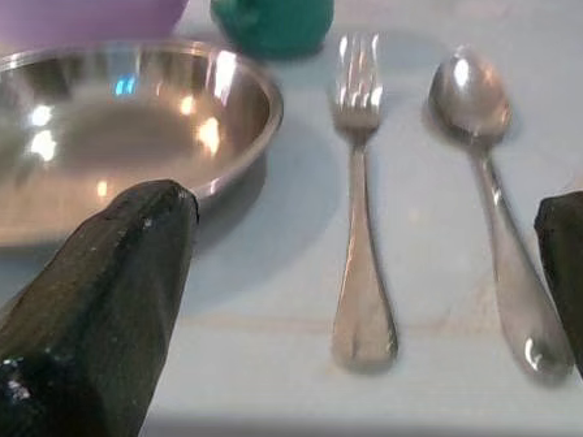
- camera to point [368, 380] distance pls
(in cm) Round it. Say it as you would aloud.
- fifteen centimetres
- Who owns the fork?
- I can't tell from the photo.
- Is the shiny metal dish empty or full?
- It looks empty.
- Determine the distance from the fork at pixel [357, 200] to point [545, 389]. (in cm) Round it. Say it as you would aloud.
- ten centimetres
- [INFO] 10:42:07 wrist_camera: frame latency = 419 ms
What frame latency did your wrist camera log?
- 419 ms
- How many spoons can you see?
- I can see one spoon.
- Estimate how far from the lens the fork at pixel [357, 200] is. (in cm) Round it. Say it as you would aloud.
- twenty-two centimetres
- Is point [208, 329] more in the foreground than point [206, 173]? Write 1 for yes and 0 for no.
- 1
